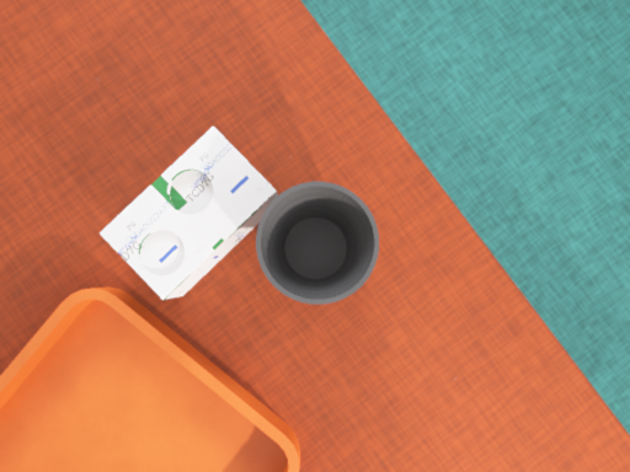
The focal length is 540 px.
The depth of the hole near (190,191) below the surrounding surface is 0.6 cm.
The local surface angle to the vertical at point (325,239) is 90°.
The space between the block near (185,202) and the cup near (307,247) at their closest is 1.1 cm.
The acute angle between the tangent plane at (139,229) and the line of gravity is 89°.
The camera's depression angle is 86°.
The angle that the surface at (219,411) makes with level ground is 0°.
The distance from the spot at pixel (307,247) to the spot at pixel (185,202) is 10.1 cm.
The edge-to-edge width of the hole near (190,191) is 3.1 cm.
